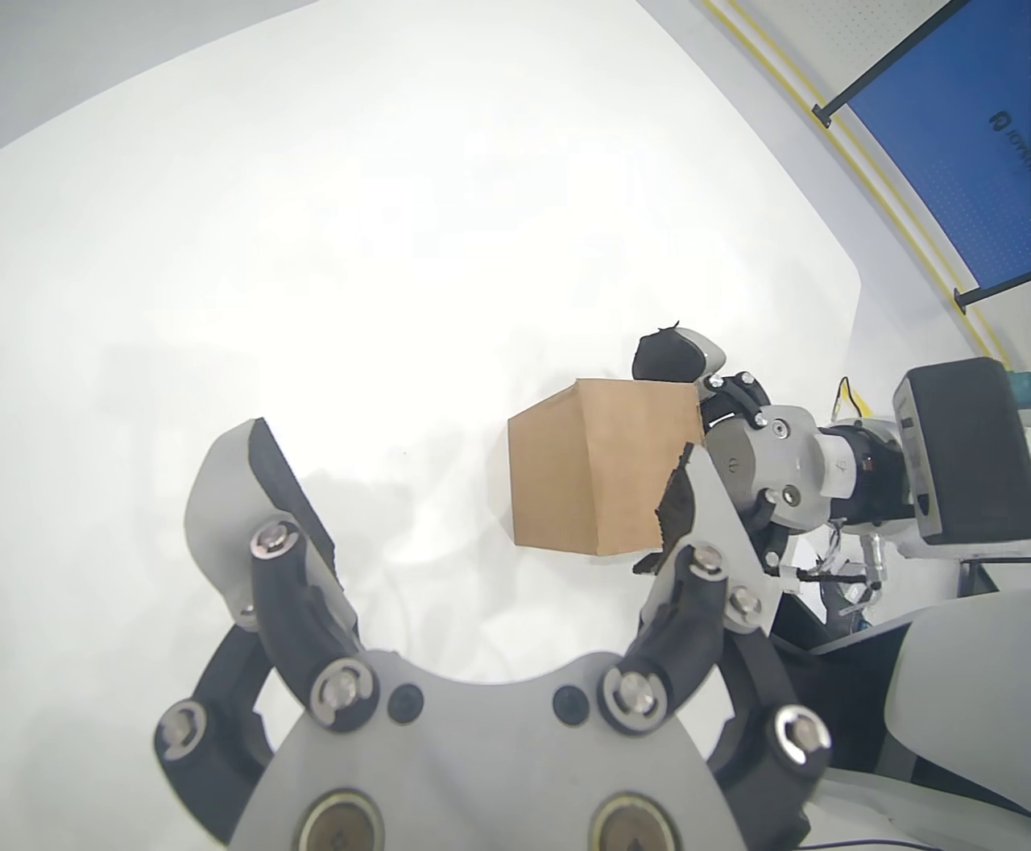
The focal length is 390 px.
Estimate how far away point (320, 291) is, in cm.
22.0
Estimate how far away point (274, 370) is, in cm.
20.3
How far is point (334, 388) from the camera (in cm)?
21.3
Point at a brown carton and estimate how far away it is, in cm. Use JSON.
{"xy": [592, 456], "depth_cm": 17.7}
